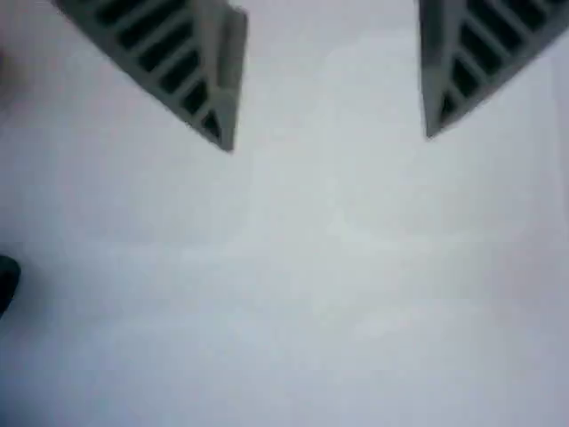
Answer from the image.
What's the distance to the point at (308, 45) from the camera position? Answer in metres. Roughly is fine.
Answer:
About 0.21 m from the camera.
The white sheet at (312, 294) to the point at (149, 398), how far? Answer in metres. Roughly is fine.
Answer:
Roughly 0.10 m in a straight line.
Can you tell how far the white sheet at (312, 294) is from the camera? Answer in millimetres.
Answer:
About 214 mm.
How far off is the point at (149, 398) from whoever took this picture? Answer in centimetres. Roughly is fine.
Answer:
Around 21 cm.
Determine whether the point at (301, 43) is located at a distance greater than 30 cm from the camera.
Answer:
nope
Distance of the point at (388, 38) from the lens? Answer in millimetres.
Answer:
About 213 mm from the camera.
